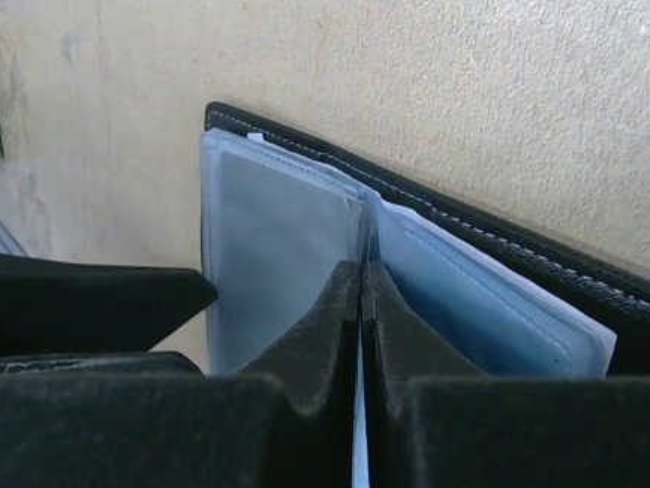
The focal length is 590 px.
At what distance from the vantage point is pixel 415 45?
0.411 ft

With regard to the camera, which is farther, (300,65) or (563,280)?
(300,65)

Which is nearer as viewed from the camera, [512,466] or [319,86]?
[512,466]

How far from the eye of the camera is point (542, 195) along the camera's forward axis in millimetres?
110

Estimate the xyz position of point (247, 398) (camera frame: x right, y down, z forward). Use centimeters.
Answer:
(-0.4, 0.9, 3.5)

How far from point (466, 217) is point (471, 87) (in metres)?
0.027

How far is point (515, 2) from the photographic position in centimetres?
10.4

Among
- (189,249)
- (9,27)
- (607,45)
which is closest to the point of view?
(607,45)

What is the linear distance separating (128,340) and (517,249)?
134 millimetres

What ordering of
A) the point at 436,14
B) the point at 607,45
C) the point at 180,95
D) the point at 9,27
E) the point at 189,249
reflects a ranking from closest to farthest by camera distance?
1. the point at 607,45
2. the point at 436,14
3. the point at 180,95
4. the point at 189,249
5. the point at 9,27

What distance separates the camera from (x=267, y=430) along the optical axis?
0.113 feet

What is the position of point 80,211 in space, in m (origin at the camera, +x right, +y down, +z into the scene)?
(-0.142, -0.019, 0.352)

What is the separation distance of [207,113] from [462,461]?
0.592 feet

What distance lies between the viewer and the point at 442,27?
118 mm

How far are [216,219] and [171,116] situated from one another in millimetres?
66

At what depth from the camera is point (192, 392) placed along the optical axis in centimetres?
3.5

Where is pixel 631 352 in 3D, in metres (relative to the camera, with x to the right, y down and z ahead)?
(0.052, 0.019, 0.098)

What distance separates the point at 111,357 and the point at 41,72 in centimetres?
26.2

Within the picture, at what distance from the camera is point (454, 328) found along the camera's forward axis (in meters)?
0.125

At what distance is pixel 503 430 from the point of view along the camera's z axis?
33mm

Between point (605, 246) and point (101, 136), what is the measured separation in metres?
0.255

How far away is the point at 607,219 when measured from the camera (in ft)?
0.331

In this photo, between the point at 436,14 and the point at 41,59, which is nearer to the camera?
the point at 436,14
